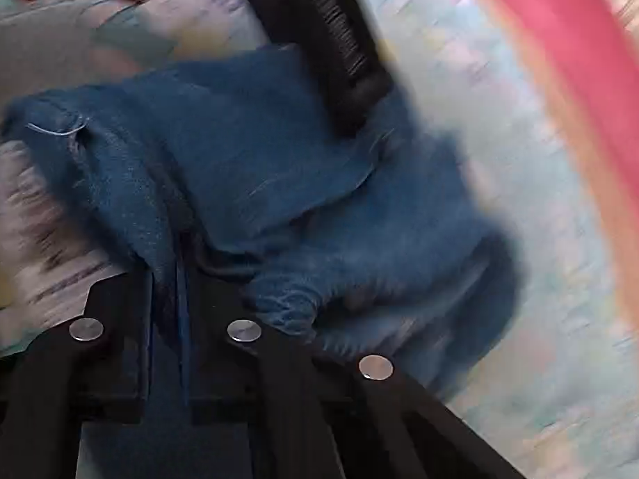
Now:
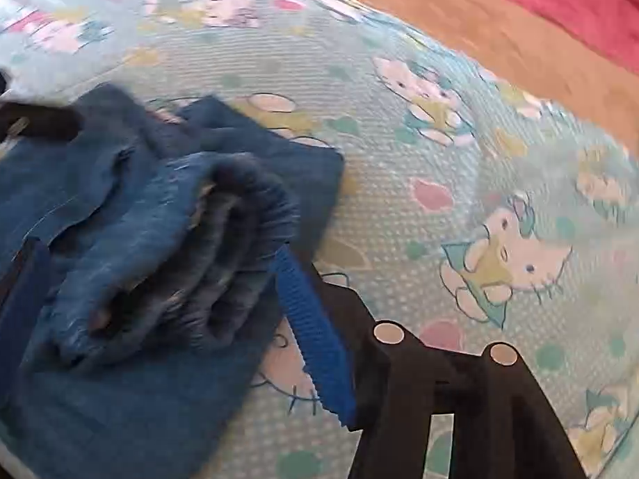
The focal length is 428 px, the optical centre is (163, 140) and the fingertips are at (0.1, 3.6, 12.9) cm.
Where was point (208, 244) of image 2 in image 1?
[455, 292]
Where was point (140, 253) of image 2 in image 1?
[393, 267]
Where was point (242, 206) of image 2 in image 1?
[486, 272]
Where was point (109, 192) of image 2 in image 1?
[365, 179]
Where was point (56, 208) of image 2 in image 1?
[317, 166]
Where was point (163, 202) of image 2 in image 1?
[435, 229]
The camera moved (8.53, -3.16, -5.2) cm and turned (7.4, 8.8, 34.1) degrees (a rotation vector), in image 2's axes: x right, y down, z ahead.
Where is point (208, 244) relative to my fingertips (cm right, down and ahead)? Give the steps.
Same point in image 1: (455, 292)
Lens distortion: too large to triangulate
Depth by eye ≈ 18.5 cm
Right of the camera = (x - centre x) * depth / focal length = (208 - 163) * 18.5 / 428 = 1.9 cm
Down from the camera = (y - centre y) * depth / focal length = (244 - 140) * 18.5 / 428 = 4.5 cm
Offset = (right, down, depth) - fingertips = (1.9, 4.5, 18.5) - (0.1, 3.6, 12.9) = (1.8, 0.9, 5.6) cm
Between the fingers? no
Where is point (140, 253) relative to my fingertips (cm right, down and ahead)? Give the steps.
Same point in image 1: (393, 267)
Lens distortion: too large to triangulate
Depth by eye ≈ 17.1 cm
Right of the camera = (x - centre x) * depth / focal length = (140 - 163) * 17.1 / 428 = -0.9 cm
Down from the camera = (y - centre y) * depth / focal length = (253 - 140) * 17.1 / 428 = 4.5 cm
Offset = (right, down, depth) - fingertips = (-0.9, 4.5, 17.1) - (0.1, 3.6, 12.9) = (-1.0, 0.9, 4.2) cm
Between the fingers? no
